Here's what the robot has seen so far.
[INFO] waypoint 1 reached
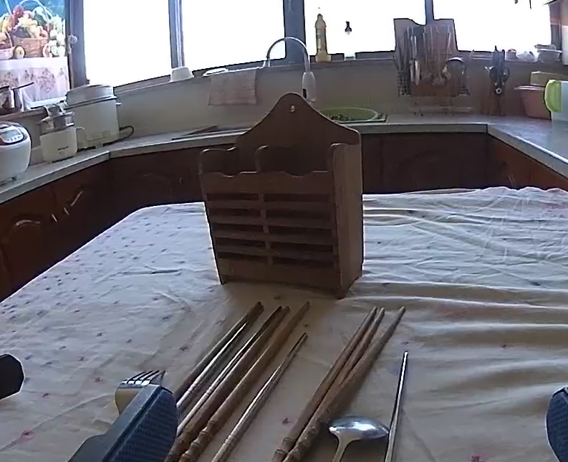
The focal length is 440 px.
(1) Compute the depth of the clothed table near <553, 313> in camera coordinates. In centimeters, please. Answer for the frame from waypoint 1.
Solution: 30.8
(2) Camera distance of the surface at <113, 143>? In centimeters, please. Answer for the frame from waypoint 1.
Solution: 201.6
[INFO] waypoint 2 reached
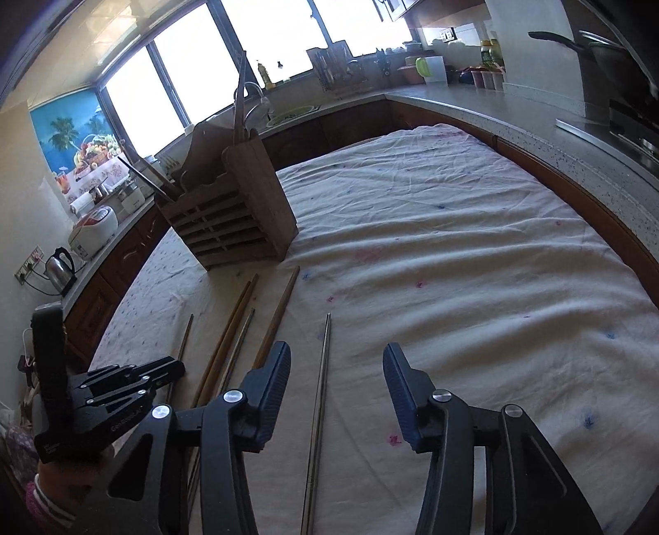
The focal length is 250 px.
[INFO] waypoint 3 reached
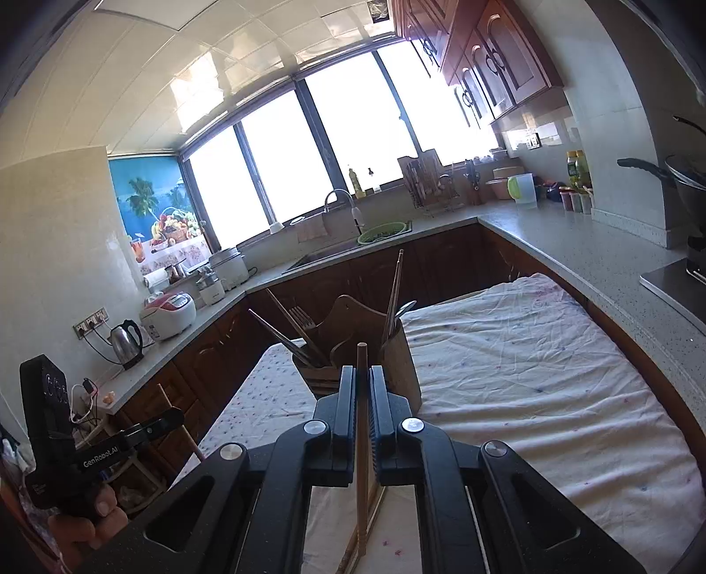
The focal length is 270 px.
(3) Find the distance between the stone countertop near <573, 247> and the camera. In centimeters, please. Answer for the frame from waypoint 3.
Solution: 50.9
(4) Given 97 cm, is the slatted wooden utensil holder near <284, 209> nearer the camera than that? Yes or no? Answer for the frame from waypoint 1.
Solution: yes
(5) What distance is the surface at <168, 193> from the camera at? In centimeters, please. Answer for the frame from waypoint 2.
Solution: 26.2
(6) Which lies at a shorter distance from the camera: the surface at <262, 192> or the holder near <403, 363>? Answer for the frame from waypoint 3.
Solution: holder near <403, 363>
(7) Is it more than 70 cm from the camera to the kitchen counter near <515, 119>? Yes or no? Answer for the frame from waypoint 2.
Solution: no
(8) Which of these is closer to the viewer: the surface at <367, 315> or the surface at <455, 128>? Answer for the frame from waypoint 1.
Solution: surface at <367, 315>
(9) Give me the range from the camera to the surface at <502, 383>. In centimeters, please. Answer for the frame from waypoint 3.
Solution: 34.3
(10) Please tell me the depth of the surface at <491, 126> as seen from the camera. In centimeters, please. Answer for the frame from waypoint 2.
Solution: 31.0
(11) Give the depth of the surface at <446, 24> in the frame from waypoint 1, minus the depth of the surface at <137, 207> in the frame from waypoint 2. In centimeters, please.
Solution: 38.4
